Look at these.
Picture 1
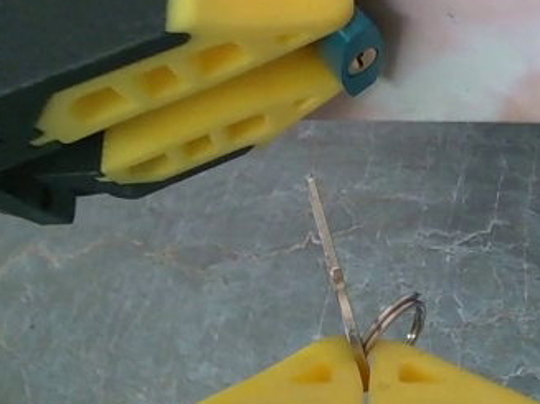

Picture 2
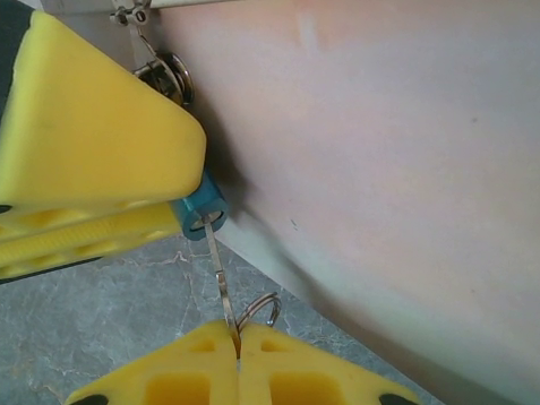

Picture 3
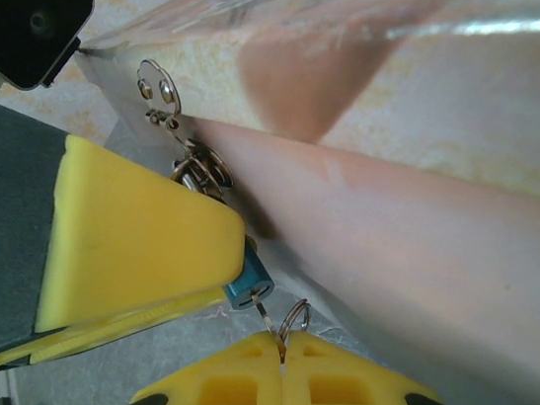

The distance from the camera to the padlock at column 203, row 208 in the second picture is 9.1 cm.
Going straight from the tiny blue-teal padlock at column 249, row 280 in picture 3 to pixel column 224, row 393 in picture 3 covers 2.3 cm.
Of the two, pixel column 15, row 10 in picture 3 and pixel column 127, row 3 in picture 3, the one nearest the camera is pixel column 15, row 10 in picture 3.
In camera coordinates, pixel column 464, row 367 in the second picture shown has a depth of 6.7 cm.
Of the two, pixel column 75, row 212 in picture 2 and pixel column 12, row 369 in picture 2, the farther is pixel column 12, row 369 in picture 2.
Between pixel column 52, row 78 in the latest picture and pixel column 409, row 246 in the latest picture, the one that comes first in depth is pixel column 409, row 246 in the latest picture.
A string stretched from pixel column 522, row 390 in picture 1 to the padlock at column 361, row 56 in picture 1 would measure 15.0 cm.
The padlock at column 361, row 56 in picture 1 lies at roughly 13.5 cm from the camera.
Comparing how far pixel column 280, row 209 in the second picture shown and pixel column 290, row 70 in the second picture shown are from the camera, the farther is pixel column 280, row 209 in the second picture shown.
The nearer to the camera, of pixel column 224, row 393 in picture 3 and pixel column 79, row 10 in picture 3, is pixel column 224, row 393 in picture 3.
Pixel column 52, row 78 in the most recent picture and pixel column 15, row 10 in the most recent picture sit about 2.5 cm from each other.
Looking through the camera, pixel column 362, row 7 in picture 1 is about 13.8 cm away.
